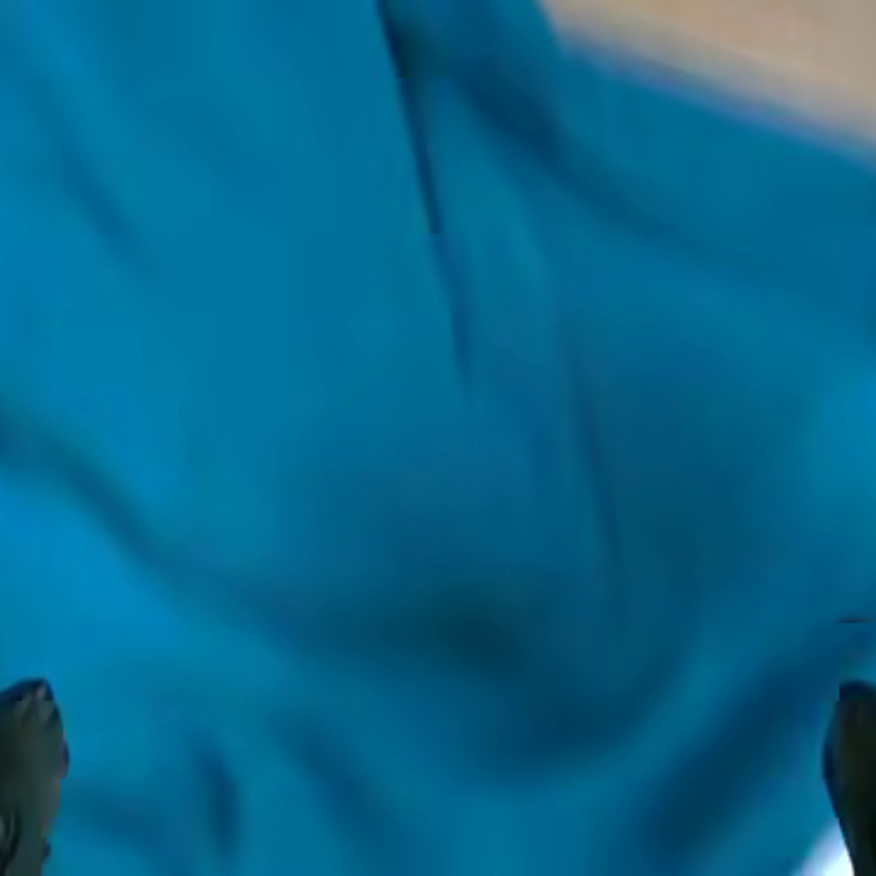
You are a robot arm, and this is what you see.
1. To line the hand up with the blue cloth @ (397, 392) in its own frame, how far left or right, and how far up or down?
1.8 centimetres left / 3.1 centimetres down
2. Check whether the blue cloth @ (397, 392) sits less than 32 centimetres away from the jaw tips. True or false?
true
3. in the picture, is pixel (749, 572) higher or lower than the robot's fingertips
higher
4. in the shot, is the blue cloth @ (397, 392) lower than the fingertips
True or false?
false
